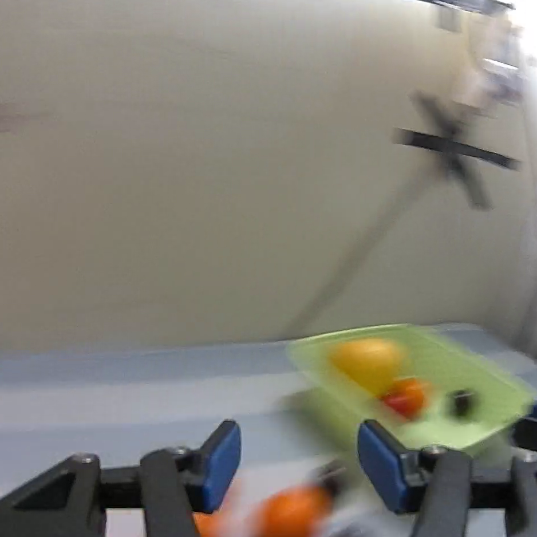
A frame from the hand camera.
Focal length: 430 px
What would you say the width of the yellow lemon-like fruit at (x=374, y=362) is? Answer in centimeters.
Probably around 5.2 cm.
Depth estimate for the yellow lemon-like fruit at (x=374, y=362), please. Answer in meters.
Around 0.351 m.
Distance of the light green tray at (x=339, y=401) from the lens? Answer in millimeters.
I'd say 326 mm.
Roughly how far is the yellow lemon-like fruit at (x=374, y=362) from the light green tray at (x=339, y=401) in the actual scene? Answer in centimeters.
~4.9 cm
